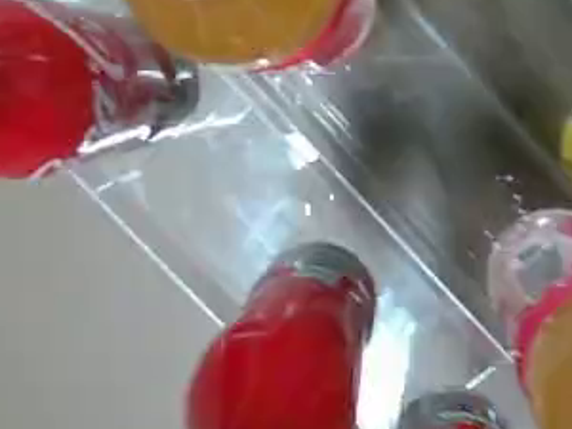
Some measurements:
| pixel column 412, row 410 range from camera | 319 mm. |
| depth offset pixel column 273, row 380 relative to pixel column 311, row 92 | -258 mm. |
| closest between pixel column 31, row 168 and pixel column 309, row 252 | Pixel column 31, row 168. |
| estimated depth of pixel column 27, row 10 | 200 mm. |
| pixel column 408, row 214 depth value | 457 mm. |
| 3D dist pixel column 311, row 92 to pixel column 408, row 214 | 95 mm. |
